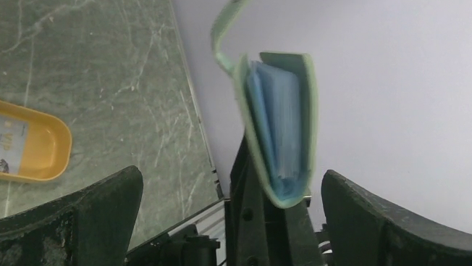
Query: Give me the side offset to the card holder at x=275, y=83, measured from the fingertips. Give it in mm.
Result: Right 20 mm
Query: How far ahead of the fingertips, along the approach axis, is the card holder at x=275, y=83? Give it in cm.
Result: 2.8 cm
